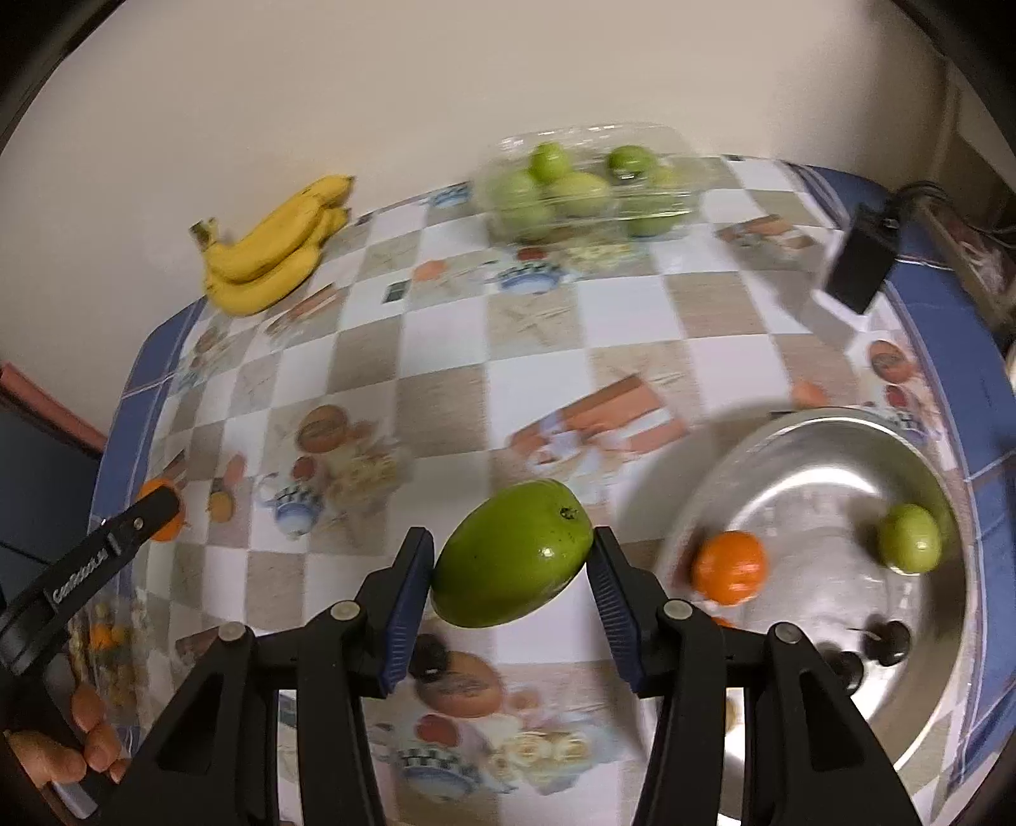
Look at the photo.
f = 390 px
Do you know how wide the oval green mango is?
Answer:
3.5 cm
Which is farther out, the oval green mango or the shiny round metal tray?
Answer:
the shiny round metal tray
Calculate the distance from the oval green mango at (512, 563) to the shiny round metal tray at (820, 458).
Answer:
19.4 cm
